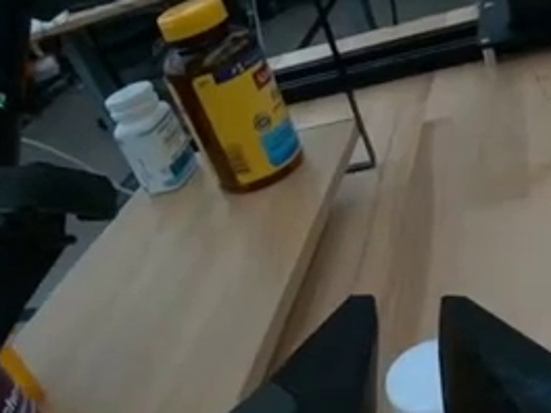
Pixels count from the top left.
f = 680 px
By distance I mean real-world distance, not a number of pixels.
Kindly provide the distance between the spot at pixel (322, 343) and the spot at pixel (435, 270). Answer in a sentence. That's roughly 0.359 m.
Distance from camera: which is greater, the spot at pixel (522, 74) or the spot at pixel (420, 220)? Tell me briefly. the spot at pixel (522, 74)
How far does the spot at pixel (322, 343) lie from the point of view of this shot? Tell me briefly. 0.085 m or so.
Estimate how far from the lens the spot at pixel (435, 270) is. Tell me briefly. Roughly 0.430 m.
